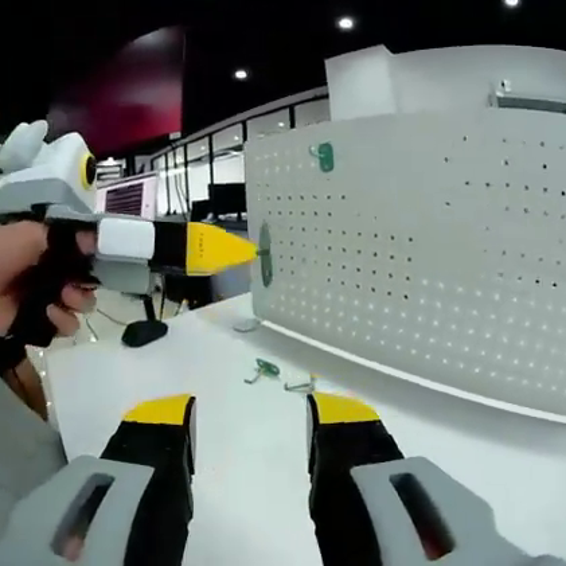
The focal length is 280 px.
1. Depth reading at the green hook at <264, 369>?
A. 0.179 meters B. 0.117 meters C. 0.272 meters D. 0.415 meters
D
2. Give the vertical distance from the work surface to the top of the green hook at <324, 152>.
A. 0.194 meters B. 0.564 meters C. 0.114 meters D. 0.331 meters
D
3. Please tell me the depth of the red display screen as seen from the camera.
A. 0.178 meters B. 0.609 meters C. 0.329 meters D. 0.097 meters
B
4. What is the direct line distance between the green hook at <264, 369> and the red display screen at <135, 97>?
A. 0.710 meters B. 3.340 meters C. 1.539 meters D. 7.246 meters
A
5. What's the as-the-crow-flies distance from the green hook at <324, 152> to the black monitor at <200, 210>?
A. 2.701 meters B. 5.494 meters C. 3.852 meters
A
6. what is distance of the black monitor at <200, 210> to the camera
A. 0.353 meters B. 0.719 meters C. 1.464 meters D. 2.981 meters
D
